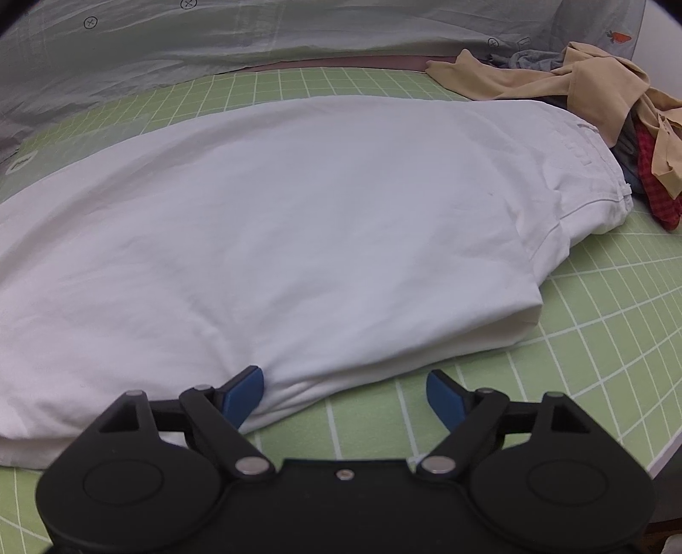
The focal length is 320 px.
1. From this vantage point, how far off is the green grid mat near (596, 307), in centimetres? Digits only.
20.7
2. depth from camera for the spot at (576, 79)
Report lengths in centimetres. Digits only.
29.5
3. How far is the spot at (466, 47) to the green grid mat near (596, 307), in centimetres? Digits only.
57.5
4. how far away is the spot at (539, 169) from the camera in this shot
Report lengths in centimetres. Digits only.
21.8
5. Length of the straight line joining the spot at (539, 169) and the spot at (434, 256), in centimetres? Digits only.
14.9
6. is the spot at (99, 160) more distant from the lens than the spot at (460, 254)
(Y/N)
Y
